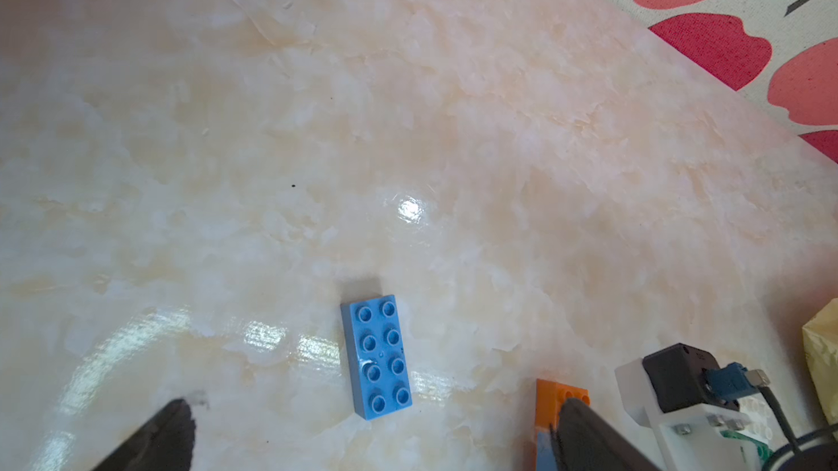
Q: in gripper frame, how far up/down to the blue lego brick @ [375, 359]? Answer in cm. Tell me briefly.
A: Go 9.9 centimeters down.
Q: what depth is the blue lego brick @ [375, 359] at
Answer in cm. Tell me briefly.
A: Around 23.3 centimeters.
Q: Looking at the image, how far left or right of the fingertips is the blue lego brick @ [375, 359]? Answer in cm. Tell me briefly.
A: From here, 0.2 centimeters to the left.
